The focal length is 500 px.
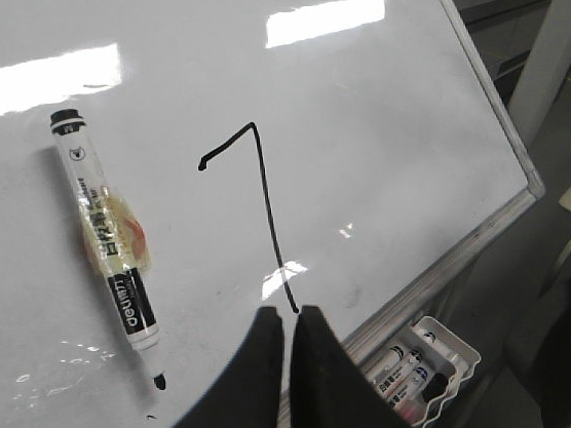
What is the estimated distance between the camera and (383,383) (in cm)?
50.4

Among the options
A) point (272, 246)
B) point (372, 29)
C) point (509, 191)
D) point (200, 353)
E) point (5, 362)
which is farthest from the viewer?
point (509, 191)

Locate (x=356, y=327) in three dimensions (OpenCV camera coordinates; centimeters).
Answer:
(4.8, 7.7, 34.5)

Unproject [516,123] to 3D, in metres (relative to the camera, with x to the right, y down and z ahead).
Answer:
(0.252, -0.099, 0.551)

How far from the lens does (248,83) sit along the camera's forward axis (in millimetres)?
332

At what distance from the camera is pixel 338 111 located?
38.0 cm

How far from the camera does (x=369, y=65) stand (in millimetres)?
414

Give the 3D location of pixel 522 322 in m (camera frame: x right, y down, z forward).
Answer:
(0.465, 0.213, 1.004)

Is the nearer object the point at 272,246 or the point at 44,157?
the point at 44,157

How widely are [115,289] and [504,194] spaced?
1.326ft

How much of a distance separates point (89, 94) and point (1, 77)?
0.04 metres

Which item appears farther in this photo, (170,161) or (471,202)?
(471,202)

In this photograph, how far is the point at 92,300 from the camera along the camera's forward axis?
0.25 m

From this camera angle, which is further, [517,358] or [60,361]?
[517,358]

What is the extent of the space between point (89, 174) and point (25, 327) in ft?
0.24

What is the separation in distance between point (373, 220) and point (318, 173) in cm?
5.9

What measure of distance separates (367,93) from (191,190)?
184 millimetres

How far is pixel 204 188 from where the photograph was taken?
0.30 metres

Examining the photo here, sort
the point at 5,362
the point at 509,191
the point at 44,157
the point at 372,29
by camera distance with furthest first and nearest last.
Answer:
1. the point at 509,191
2. the point at 372,29
3. the point at 44,157
4. the point at 5,362

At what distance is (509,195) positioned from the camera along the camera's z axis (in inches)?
20.08

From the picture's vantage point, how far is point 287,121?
1.137ft

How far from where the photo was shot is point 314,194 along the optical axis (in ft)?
1.15

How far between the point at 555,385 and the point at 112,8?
87.1 centimetres
